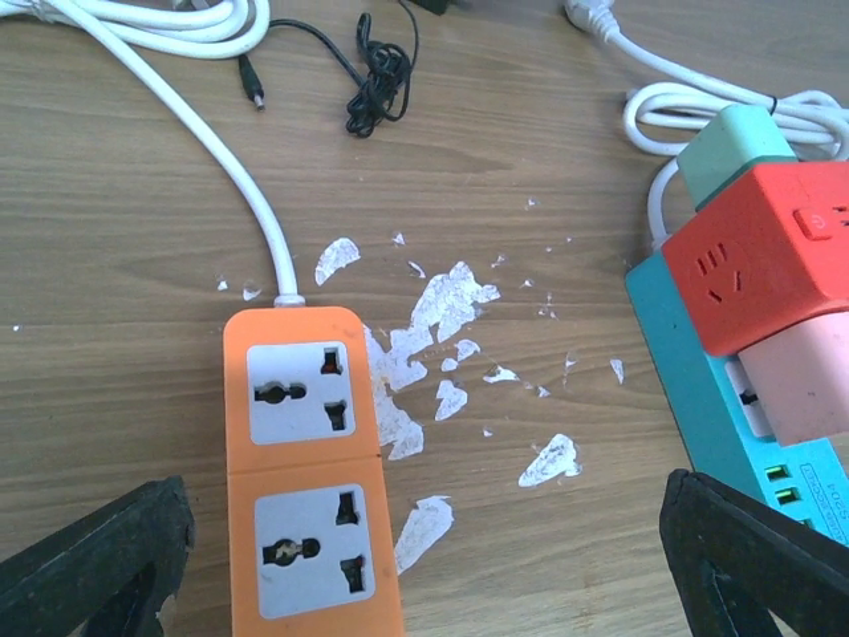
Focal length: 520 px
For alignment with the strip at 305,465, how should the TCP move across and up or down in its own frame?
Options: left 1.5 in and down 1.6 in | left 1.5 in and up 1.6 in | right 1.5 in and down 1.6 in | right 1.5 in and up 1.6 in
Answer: left 1.5 in and down 1.6 in
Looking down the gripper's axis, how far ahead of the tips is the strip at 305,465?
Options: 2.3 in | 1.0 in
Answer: 2.3 in
